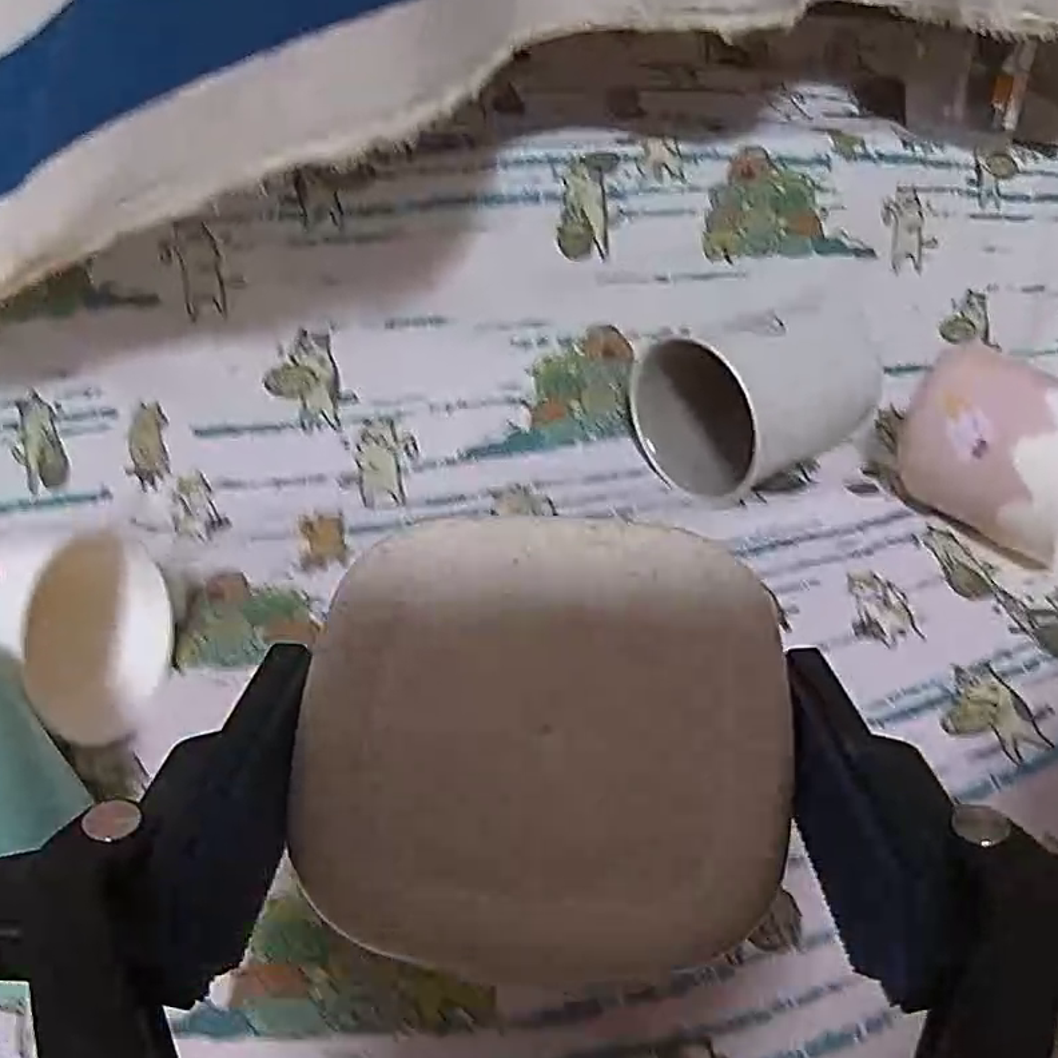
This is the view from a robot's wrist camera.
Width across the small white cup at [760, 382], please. I'd say 7.0 centimeters.
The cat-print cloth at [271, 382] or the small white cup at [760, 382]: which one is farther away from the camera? Farther: the cat-print cloth
